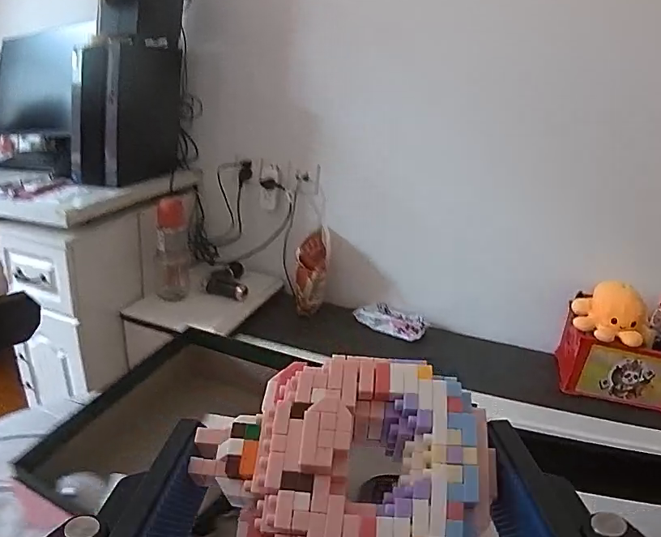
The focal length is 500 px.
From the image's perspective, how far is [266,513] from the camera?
8.2cm

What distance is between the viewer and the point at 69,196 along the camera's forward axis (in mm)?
1074

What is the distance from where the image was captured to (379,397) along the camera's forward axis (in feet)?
0.328

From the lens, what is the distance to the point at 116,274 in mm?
1156

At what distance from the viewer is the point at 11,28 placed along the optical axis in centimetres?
154.0

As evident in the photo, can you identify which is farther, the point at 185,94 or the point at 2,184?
the point at 185,94

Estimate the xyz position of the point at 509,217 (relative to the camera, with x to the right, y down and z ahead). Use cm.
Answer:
(45.5, -13.4, 121.3)

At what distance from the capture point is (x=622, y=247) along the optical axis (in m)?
1.140

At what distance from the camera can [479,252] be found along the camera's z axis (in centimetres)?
126.3

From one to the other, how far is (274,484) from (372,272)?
1290 millimetres

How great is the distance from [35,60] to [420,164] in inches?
50.26

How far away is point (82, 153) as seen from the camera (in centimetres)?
113.6

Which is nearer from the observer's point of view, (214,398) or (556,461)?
(214,398)

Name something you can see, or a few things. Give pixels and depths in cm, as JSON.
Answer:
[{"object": "white desk", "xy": [59, 210], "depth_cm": 96.4}, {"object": "plain white wall", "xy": [513, 32], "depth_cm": 108.1}, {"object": "monitor", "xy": [39, 85], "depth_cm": 136.0}, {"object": "low dark-topped bench", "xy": [472, 364], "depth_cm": 117.7}, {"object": "black tower", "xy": [124, 113], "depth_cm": 110.8}]

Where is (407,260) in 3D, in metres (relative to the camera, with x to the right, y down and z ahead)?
(0.204, -0.022, 1.328)

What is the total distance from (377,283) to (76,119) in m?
0.914

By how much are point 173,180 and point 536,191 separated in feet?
3.174

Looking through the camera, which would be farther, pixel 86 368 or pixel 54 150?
pixel 54 150
